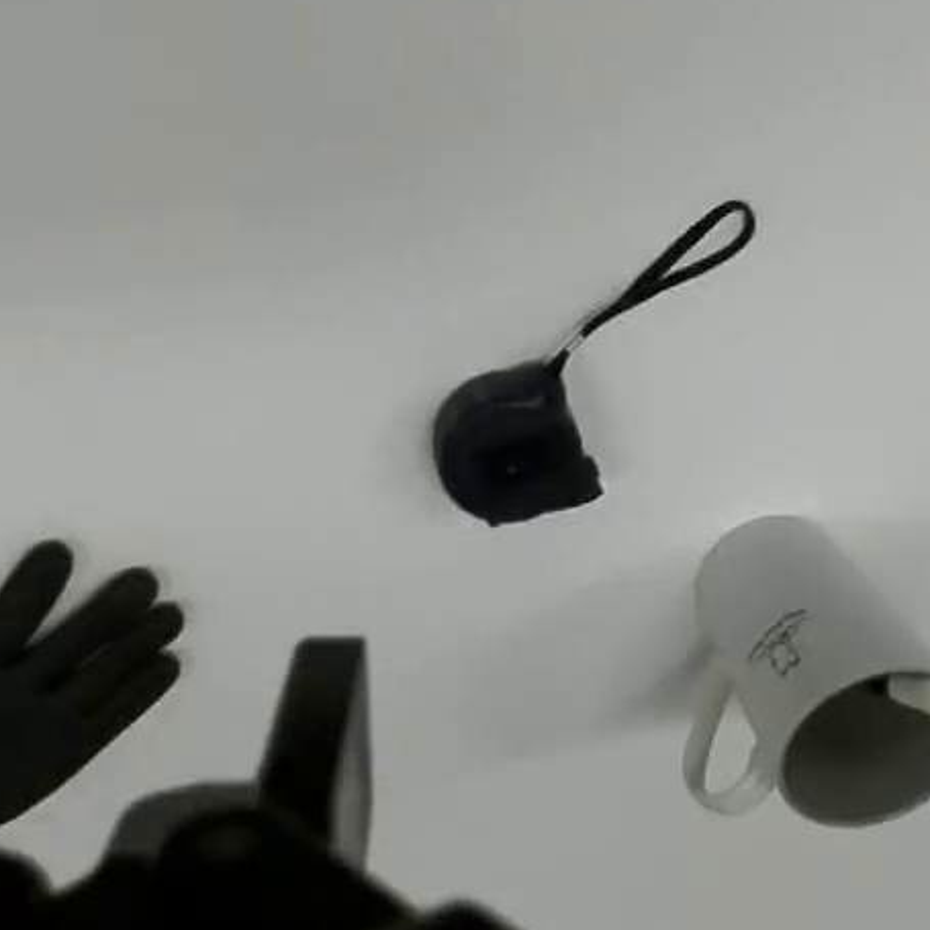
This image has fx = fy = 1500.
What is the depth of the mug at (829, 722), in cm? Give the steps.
Real span ≈ 12.1 cm
Opposite edges: (823, 822), (842, 549)
Apparent span = sqrt((842 - 823)^2 + (822 - 549)^2) = 274 px
Distance from the camera = focal length * real span / apparent span = 1500 * 12.1 / 274 = 66.2 cm
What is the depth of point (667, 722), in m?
0.750
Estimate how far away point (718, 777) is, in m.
0.693
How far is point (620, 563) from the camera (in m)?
0.689
